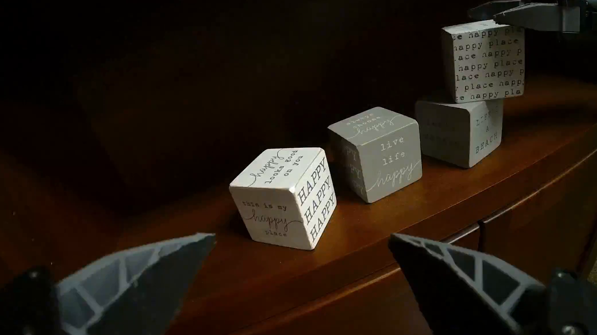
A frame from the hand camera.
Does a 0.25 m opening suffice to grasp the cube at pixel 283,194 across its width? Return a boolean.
True

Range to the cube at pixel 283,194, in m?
Around 0.249 m.

